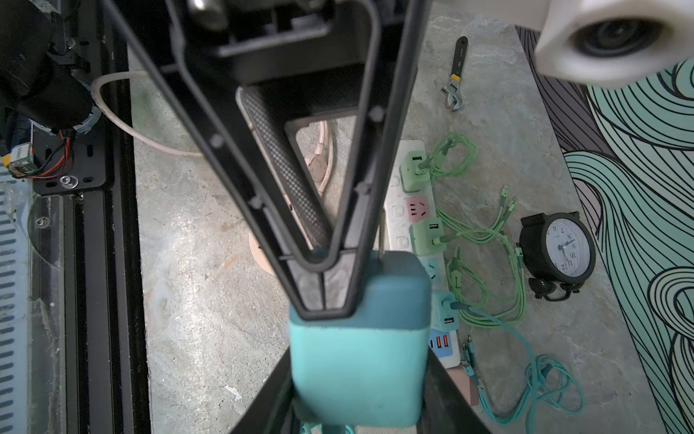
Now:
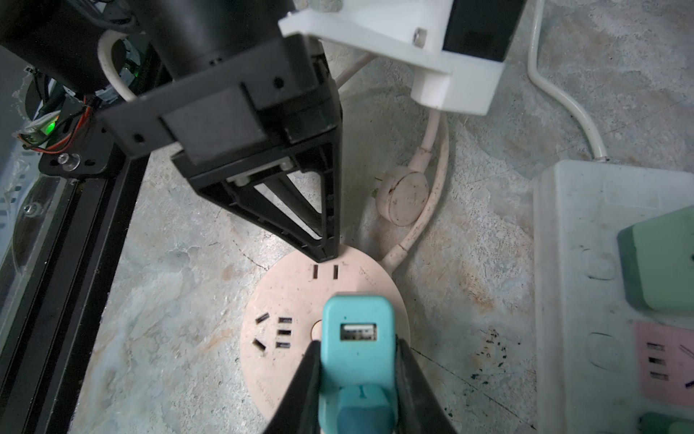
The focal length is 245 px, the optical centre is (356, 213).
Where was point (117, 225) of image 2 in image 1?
[127, 218]
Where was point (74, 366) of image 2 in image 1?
[132, 306]
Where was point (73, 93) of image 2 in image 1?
[48, 129]
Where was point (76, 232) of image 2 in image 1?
[92, 229]
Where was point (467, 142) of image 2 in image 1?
[341, 135]
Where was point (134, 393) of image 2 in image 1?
[184, 304]
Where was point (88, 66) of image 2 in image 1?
[71, 109]
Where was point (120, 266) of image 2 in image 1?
[142, 242]
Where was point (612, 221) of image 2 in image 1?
[397, 163]
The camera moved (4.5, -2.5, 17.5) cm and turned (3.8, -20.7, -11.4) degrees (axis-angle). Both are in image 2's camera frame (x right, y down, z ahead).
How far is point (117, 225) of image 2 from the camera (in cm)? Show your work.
Match in image 1: (127, 218)
Lens distortion: small
With the camera's turn undone = (127, 218) rotated by (-3.8, 20.7, 11.4) degrees = (256, 203)
Parallax in x = 256 - 117 = 139 px
Pixels from centre = 256 - 356 = -100 px
Depth = (focal length · move right - pixels from centre · move ahead) / parallax = (245 · 4.5 - (-100) · 17.5) / 139 = (1102.5 - (-1750)) / 139 = 2852.5 / 139 = 20.5 cm
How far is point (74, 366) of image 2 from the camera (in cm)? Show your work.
Match in image 1: (132, 306)
Lens distortion: small, but non-square pixels can throw off triangulation
Depth ≈ 17.9 cm
